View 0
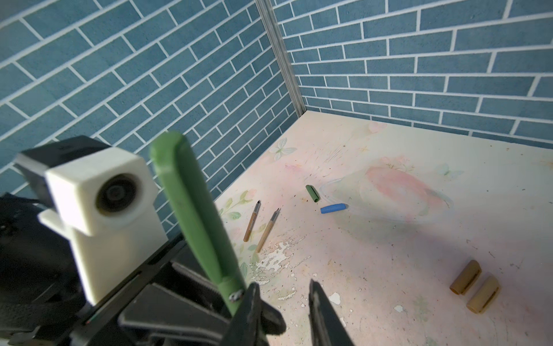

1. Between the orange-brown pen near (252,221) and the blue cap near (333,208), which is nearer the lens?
blue cap
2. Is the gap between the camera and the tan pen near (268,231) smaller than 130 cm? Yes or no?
yes
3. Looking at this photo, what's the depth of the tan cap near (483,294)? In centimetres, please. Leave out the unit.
27.9
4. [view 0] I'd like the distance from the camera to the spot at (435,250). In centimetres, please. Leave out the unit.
34.1
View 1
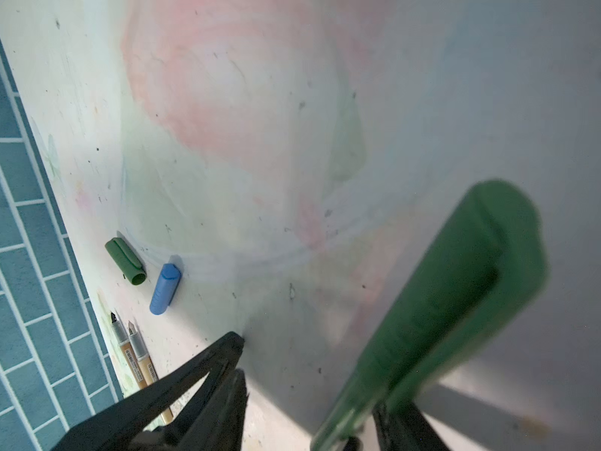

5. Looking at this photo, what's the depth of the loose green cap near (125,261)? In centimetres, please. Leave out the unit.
23.1
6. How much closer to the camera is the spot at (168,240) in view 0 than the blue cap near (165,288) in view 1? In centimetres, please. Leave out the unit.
3.9
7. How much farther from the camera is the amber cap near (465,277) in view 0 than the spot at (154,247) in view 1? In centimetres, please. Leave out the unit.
9.8
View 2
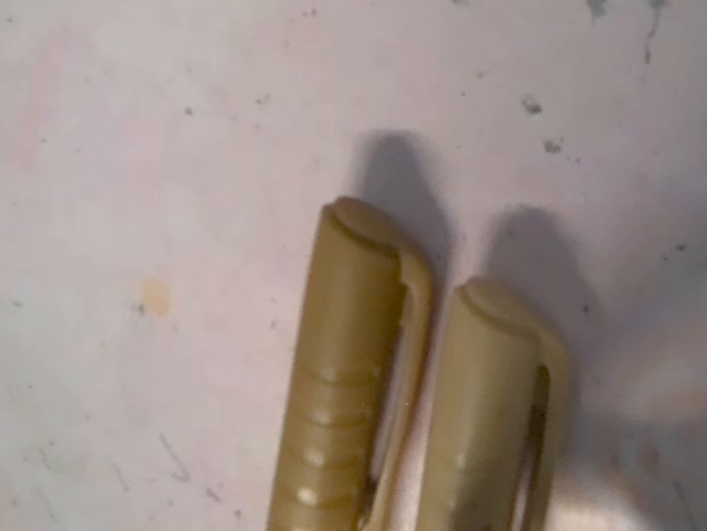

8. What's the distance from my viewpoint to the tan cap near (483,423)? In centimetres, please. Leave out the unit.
9.7
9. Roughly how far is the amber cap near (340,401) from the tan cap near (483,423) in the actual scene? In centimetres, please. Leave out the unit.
2.1
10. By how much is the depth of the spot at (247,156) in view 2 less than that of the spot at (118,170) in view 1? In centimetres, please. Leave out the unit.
9.3
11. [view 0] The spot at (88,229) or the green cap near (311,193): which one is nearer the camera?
spot at (88,229)
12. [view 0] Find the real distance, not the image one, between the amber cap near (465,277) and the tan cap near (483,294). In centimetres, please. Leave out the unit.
2.5
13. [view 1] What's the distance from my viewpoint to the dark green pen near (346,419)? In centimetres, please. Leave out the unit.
10.4
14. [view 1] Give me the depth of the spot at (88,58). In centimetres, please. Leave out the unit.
19.1
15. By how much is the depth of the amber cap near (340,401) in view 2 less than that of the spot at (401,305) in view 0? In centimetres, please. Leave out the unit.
20.7
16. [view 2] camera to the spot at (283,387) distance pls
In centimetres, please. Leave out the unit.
12.5
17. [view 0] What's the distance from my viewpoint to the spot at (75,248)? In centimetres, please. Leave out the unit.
8.9
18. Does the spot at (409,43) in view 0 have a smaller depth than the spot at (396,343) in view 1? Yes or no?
no
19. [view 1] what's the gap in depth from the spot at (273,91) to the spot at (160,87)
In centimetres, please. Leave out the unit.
4.7
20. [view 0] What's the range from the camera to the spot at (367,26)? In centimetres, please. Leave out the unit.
46.0
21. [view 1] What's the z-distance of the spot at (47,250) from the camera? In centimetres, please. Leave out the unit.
45.9
